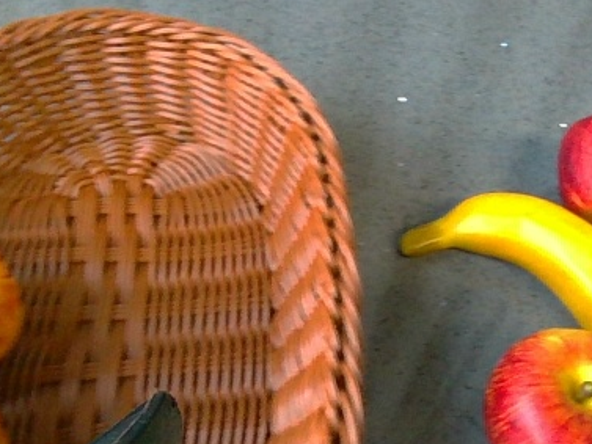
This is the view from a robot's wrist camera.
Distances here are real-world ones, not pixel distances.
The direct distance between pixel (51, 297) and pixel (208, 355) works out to 8 centimetres.
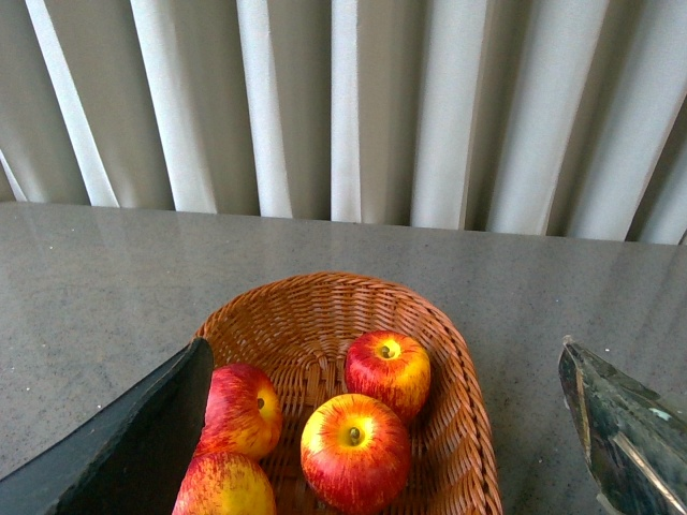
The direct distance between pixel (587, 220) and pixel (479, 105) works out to 26 centimetres.
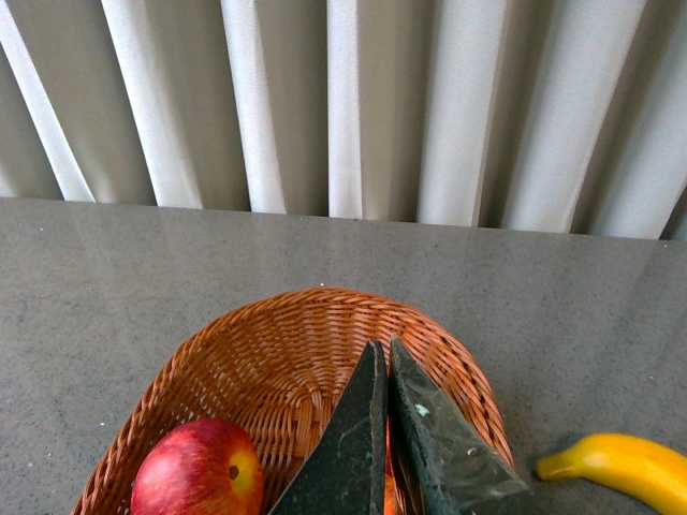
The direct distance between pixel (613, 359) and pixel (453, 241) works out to 24 centimetres.
